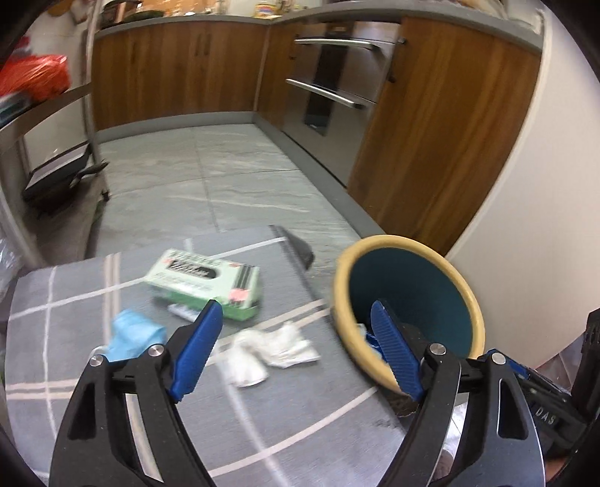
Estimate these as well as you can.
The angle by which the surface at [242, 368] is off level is 15°.
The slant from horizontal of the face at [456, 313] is 84°.
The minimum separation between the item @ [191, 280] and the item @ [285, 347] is 0.013 m.
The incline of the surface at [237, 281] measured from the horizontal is 11°.
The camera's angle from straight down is 46°.
